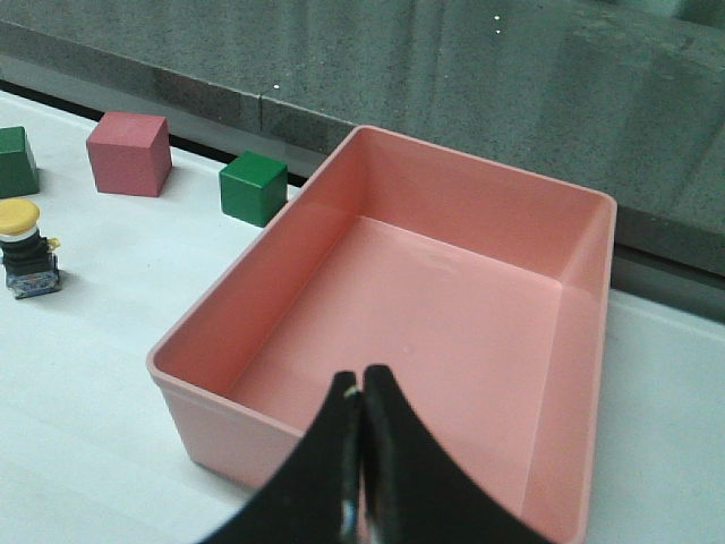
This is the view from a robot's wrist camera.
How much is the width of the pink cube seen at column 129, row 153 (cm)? ~7.9 centimeters
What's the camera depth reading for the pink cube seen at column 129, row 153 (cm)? ~53.9 centimeters
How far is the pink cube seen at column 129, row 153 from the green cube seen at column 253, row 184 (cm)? ~12.5 centimeters
